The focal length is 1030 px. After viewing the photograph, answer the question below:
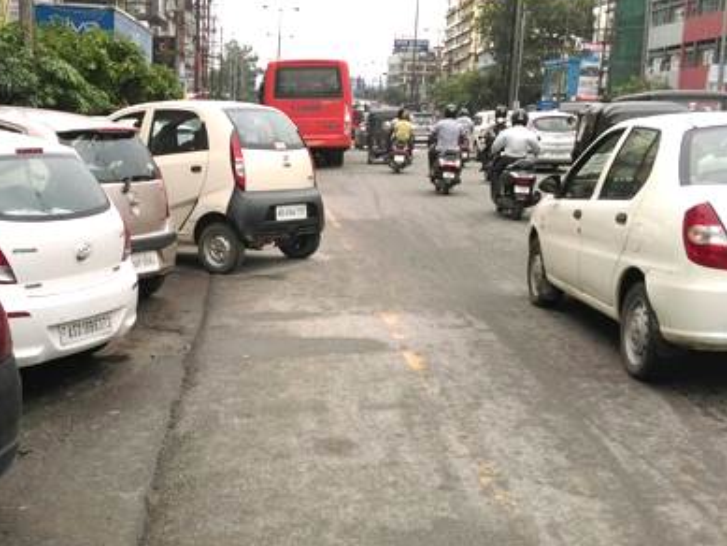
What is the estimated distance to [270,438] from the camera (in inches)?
215

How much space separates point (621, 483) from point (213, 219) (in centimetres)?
681

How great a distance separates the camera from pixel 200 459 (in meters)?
5.11

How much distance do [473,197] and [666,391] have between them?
47.2 feet

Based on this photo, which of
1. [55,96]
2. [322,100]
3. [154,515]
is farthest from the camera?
[322,100]

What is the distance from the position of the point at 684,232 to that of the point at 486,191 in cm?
1620

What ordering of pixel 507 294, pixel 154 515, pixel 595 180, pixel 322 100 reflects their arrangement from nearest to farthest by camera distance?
pixel 154 515 < pixel 595 180 < pixel 507 294 < pixel 322 100

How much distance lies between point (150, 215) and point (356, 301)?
79.8 inches

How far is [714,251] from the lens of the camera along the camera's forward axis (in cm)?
595

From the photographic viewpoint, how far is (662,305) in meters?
6.22

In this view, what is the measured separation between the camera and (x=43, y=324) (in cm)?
595

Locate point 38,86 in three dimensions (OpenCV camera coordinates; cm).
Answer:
(-555, -318, 1741)

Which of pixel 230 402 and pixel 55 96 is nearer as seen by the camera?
pixel 230 402

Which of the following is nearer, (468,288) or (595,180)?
(595,180)

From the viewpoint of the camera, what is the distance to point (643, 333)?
6.58 meters

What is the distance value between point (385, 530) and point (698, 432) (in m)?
2.22

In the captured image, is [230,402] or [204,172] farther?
[204,172]

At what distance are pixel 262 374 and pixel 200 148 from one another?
15.0 ft

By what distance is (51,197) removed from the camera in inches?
249

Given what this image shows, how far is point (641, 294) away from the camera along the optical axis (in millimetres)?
6628

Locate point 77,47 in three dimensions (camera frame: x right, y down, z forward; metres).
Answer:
(-5.67, -4.47, 20.30)

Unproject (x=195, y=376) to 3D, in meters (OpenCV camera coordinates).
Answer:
(-1.10, 0.68, 6.73)

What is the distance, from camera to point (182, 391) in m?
6.37
